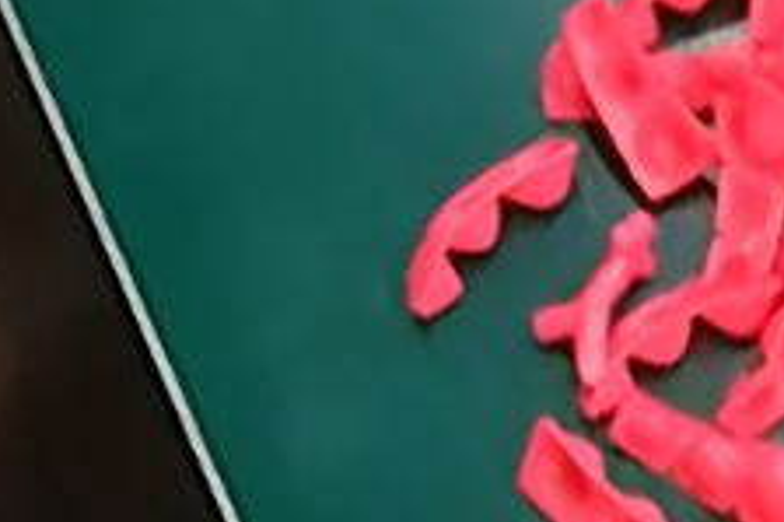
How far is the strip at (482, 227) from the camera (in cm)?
26.9
